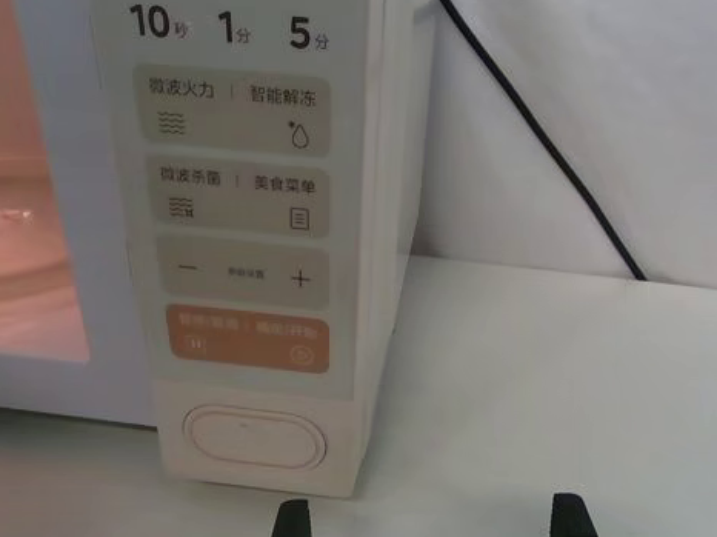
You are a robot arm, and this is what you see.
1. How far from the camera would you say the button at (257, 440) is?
~240 mm.
